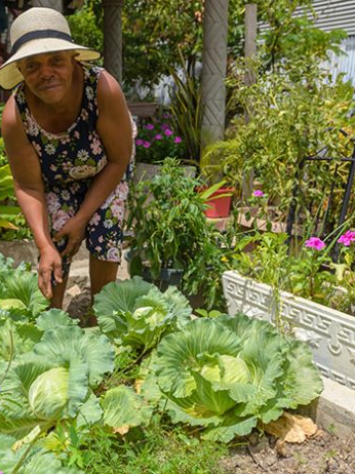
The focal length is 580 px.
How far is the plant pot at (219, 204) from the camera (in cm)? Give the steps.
Opposite edges: (222, 187), (222, 218)
Real span ≈ 28.3 cm
Span in the image = 218 − 187 = 31 px
Distance from the camera = focal length × real span ÷ span in the image = 580 × 28.3 ÷ 31 = 529.5 cm
